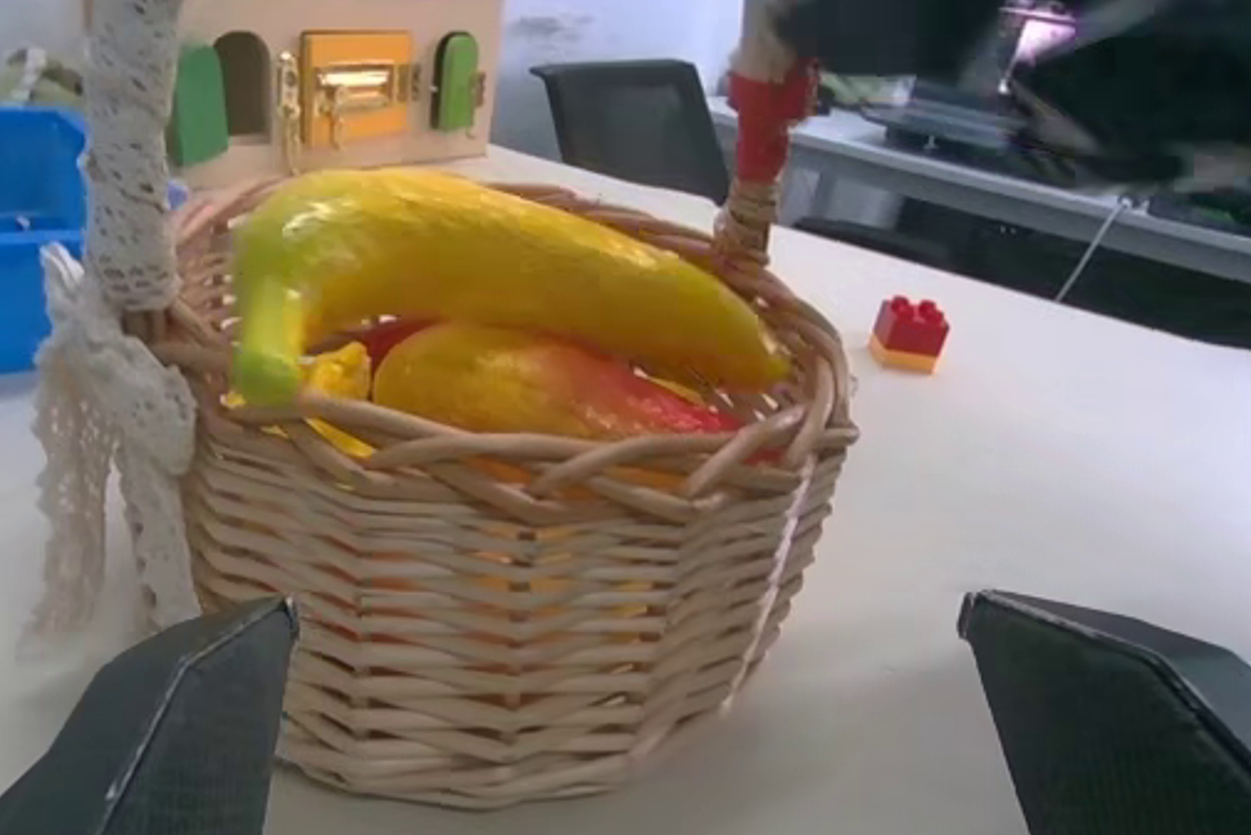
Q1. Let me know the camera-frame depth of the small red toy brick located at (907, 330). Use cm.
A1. 55.4 cm

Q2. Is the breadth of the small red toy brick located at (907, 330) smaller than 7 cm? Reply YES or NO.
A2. YES

